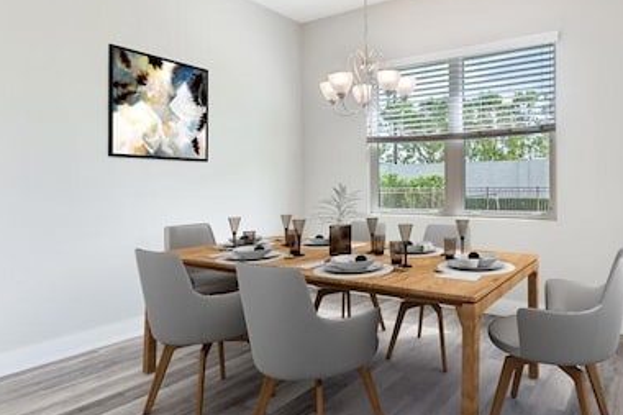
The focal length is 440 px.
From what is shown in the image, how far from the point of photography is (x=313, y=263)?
2.29 meters

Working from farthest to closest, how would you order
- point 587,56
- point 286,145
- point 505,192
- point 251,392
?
point 286,145 → point 505,192 → point 587,56 → point 251,392

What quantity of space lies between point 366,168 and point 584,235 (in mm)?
2167

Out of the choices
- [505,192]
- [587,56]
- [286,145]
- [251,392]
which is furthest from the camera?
[286,145]

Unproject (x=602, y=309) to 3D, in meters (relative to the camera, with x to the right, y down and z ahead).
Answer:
(1.13, 0.40, 1.56)

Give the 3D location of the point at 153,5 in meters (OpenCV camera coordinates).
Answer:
(-1.20, -1.60, 3.70)

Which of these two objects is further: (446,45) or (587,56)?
(446,45)

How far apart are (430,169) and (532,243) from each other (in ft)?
3.91

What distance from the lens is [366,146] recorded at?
4.53 metres

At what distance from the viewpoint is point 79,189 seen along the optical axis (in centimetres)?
336

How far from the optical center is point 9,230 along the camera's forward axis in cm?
305

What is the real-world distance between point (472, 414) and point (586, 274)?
223cm

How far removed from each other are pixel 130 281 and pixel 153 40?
189 centimetres

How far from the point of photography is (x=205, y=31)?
4080mm

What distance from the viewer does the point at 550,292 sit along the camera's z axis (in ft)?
6.87

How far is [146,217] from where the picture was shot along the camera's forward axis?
373 centimetres

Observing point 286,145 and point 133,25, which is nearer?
point 133,25

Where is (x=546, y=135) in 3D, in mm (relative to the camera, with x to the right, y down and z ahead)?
(1951, -597, 3355)

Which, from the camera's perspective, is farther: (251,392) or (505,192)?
(505,192)

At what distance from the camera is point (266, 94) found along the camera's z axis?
464 centimetres

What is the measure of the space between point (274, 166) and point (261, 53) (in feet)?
3.78

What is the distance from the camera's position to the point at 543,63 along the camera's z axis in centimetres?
333

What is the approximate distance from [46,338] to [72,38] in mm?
2006
